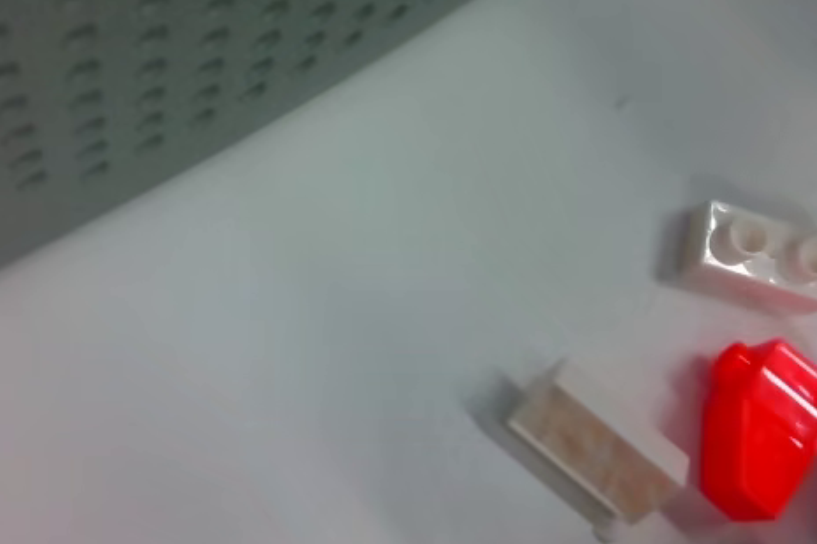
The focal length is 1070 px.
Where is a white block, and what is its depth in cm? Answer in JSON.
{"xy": [752, 256], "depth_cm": 22.7}
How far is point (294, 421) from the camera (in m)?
0.209
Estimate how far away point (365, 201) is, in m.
0.225
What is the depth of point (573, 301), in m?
0.228
